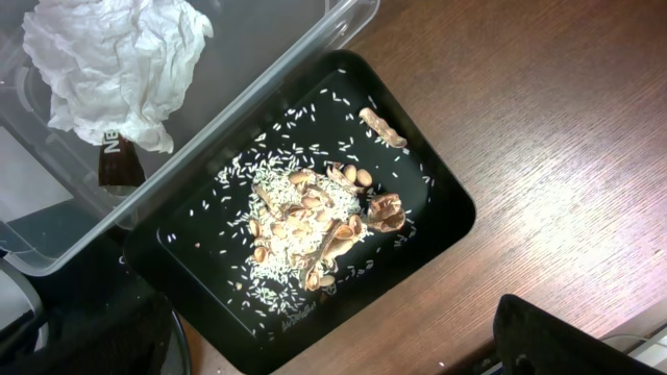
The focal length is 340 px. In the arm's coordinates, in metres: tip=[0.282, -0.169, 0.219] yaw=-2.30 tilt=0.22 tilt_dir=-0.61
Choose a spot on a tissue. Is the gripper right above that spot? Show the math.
Tissue: at (112, 48)
Going straight down, the gripper lands at: (338, 173)
Gap right in the image ≈ -0.162 m
Gap up in the image ≈ 0.100 m
Image right, in the arm's axes = (cos(yaw), sin(yaw)) = (cos(-2.30), sin(-2.30)) = (-0.666, -0.746)
Image up, in the arm's axes = (-sin(yaw), cos(yaw)) = (0.746, -0.666)
Move = gap right × image right + gap up × image up = -0.162 × (-0.666, -0.746) + 0.100 × (0.746, -0.666) = (0.182, 0.054) m
Target = tip + move = (0.282, -0.169) + (0.182, 0.054) = (0.464, -0.115) m
Length of the move = √(0.182² + 0.054²) = 0.190 m
Lined up (within 0.02 m)? 0.190 ≥ 0.02, so no
